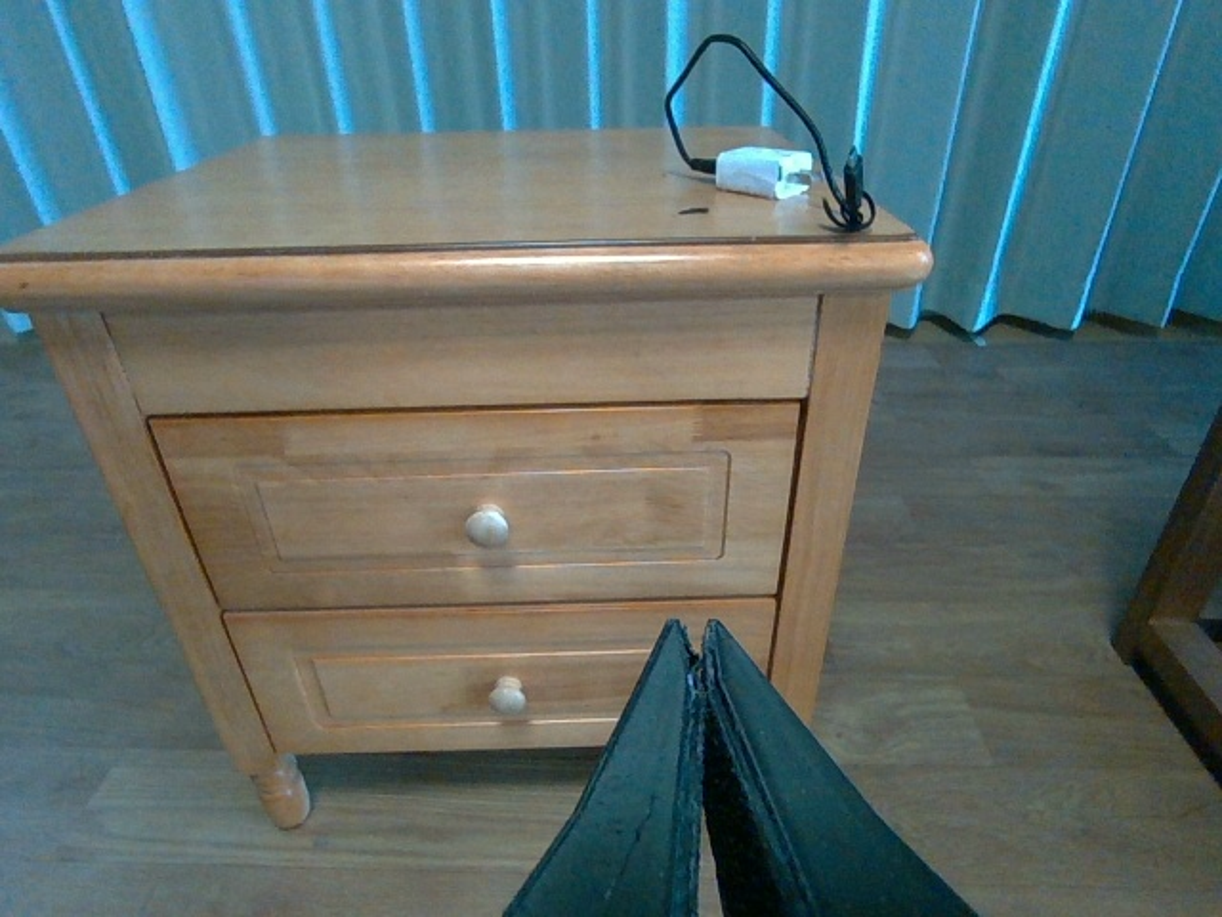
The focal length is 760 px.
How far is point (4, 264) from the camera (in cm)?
37.4
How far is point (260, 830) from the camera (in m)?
0.648
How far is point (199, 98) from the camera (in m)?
1.319
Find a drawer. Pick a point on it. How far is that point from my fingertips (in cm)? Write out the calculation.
Where the fingertips would meet: at (672, 638), depth ~ 10.0 cm
Drawer: at (316, 511), depth ~ 46.1 cm
Forward = object depth - fingertip depth = 46.1 - 10.0 = 36.1 cm
Right of the fingertips ~ -18.8 cm
Down from the fingertips ~ 0.4 cm
Total distance = sqrt(forward**2 + right**2 + down**2) = sqrt(36.1**2 + (-18.8)**2 + 0.4**2) = 40.7 cm
